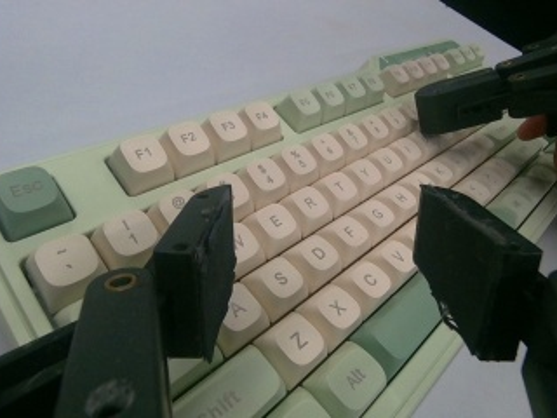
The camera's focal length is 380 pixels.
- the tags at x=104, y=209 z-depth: Tags not visible.
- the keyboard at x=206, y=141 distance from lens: 144 millimetres.
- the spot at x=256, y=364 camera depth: 103 millimetres.
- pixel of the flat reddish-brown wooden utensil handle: Flat reddish-brown wooden utensil handle not found.
